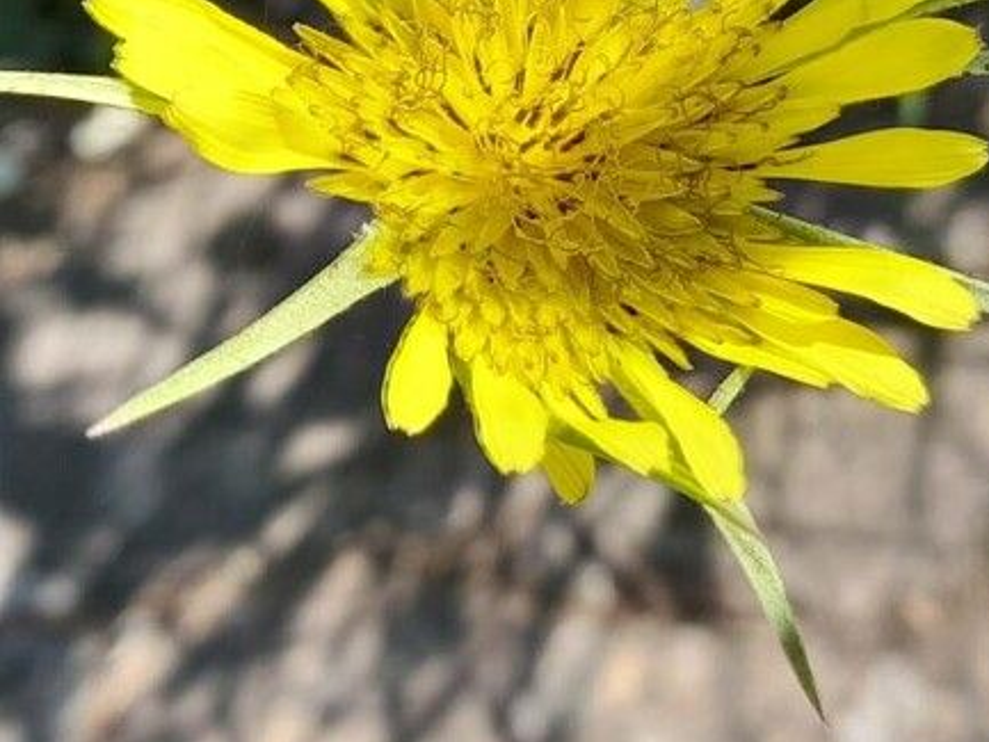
### For the log: distance between the long green sepal @ (976,286) and the flower head @ (581,124)? Reply in plain English.
The flower head @ (581,124) lies at a distance from the long green sepal @ (976,286) of about 2.5 cm.

### For the log: distance between pixel (677,12) and the flower center @ (544,144)? Reply in plain English.
The flower center @ (544,144) lies at a distance from pixel (677,12) of about 1.0 cm.

### For the log: distance between pixel (830,418) and pixel (686,311)? Reply in plain English.
Pixel (686,311) lies at a distance from pixel (830,418) of about 7.5 cm.

### Compare the depth of the long green sepal @ (976,286) and pixel (830,418). Which is farther? Reply in plain English.
In this photo, of the long green sepal @ (976,286) and pixel (830,418), the more distant one is pixel (830,418).

### Checking: how far is the flower center from my camera right now? Reply in plain English.
The estimated depth of the flower center from the camera is 14.4 cm.

### Tell me the distance from the viewpoint to pixel (378,76). Reply in plain English.
The estimated depth of pixel (378,76) from the camera is 14.1 cm.

